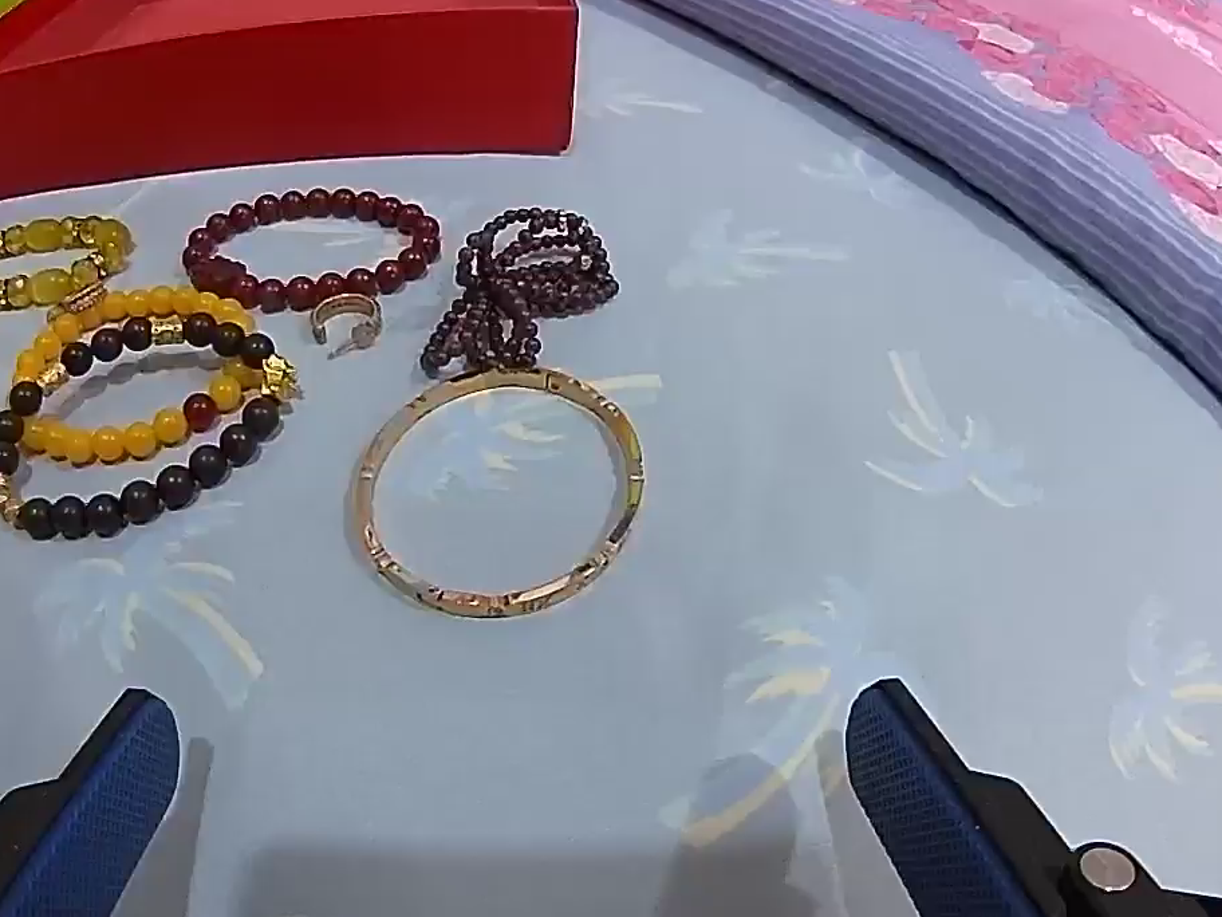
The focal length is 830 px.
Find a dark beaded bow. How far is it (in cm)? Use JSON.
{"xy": [550, 270], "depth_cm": 20.5}
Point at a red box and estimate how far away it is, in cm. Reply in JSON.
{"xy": [371, 28], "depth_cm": 22.0}
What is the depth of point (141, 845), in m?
0.095
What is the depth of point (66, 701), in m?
0.130
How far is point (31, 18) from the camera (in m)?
0.293
